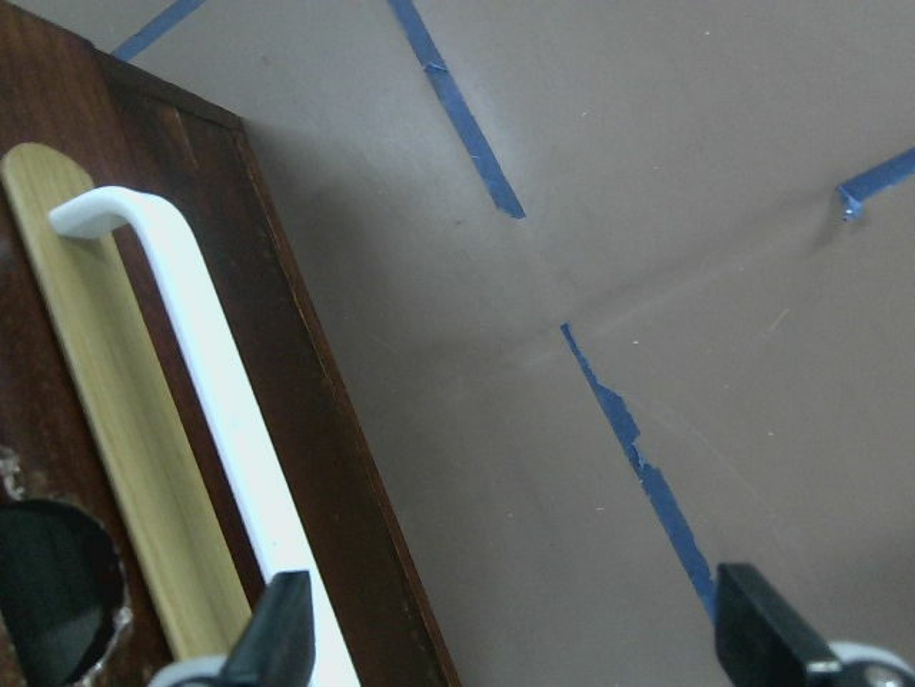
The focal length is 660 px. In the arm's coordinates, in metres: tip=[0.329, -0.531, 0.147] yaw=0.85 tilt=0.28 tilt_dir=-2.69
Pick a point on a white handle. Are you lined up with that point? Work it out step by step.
White handle: pixel (100, 211)
Where the gripper would land: (569, 466)
Error right in the image ≈ -0.100 m
Error up in the image ≈ 0.094 m
Image right, in the arm's axes = (cos(yaw), sin(yaw)) = (cos(0.85), sin(0.85)) = (0.660, 0.751)
Image up, in the arm's axes = (-sin(yaw), cos(yaw)) = (-0.751, 0.660)
Move = error right * image right + error up * image up = -0.100 * (0.660, 0.751) + 0.094 * (-0.751, 0.660) = (-0.137, -0.013) m
New position = tip + move = (0.329, -0.531) + (-0.137, -0.013) = (0.192, -0.544) m
Length of the move = sqrt((-0.137)^2 + (-0.013)^2) = 0.138 m
Lined up (within 0.02 m)? 0.138 >= 0.02, so no
